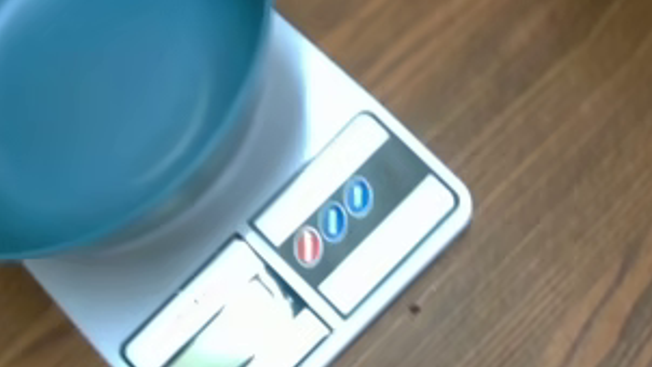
The actual distance between the point at [257, 318] and the point at [411, 113] is close to 112 mm.
Taking depth into account, the point at [463, 253] and the point at [311, 337] are 73 mm apart.
The real-world distance between the point at [484, 182] and the point at [491, 115] is approximately 30 mm.
Relative to the camera, the point at [463, 253] sits at a depth of 293 mm.
From the viewpoint of this photo, the point at [525, 342] is 280 mm away.
Measured from the camera, the point at [411, 113] is 313 mm away.
From the viewpoint of this photo, the point at [484, 182] is 301 mm away.
